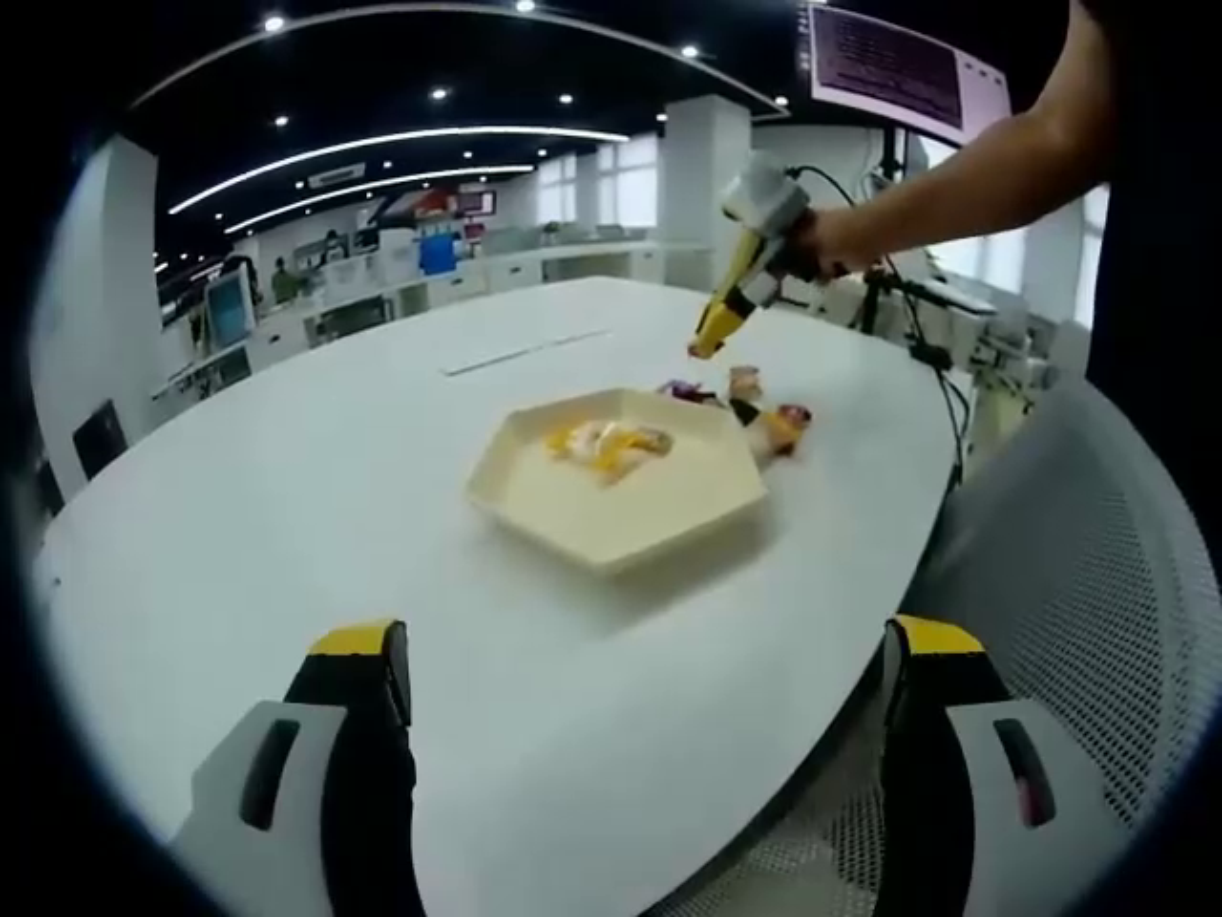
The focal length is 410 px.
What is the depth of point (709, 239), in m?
3.795
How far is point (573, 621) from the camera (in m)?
0.210
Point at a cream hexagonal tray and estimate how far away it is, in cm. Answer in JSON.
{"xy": [608, 526], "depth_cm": 26.8}
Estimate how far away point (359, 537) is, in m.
0.254
